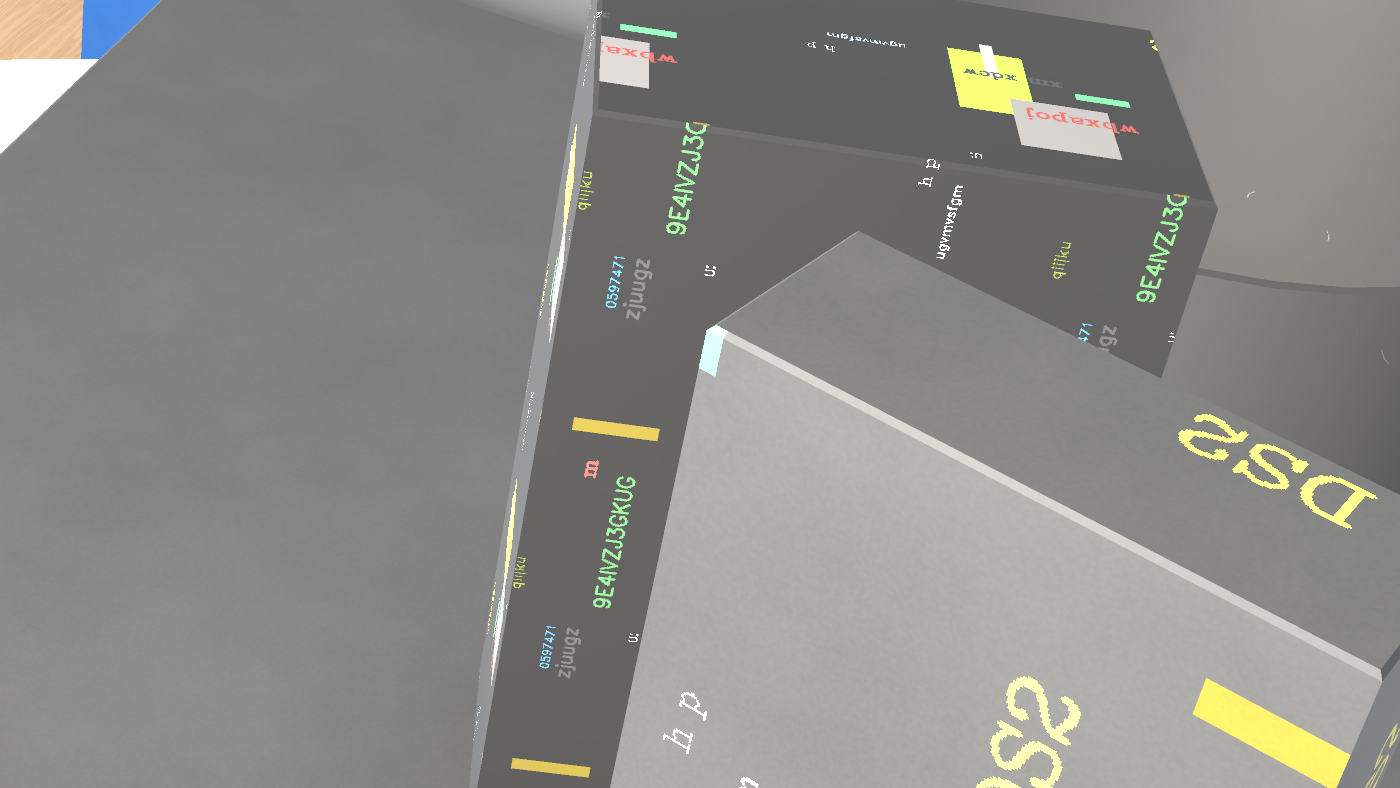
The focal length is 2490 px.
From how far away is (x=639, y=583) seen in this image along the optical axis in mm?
448

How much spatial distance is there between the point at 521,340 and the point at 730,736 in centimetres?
32.1

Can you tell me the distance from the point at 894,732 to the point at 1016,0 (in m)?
0.39

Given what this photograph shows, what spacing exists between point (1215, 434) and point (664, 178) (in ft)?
0.39

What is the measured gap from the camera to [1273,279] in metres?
0.70

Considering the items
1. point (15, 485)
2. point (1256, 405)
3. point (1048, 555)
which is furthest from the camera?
point (15, 485)

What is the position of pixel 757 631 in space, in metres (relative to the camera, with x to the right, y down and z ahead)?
(0.008, 0.032, 0.333)

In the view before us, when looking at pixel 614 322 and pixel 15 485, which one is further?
pixel 15 485

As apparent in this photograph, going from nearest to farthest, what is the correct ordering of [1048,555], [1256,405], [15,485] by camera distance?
[1048,555], [1256,405], [15,485]

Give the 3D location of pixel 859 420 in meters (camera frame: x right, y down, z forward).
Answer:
(0.020, 0.003, 0.310)

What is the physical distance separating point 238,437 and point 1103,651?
1.108ft

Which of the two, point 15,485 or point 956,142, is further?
point 15,485

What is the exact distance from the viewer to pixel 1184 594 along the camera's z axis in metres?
0.29

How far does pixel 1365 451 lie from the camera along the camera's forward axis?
0.54 m

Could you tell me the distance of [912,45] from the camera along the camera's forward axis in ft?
1.43

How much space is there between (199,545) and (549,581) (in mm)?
144

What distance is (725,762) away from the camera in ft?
1.14

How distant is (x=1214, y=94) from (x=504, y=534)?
0.28 m

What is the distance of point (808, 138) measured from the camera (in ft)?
1.31

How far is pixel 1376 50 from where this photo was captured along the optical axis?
663mm

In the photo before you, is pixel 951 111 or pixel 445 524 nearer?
pixel 951 111

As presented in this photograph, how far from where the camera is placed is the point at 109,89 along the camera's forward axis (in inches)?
28.60

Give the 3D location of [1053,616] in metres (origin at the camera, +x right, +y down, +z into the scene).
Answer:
(0.043, 0.027, 0.304)
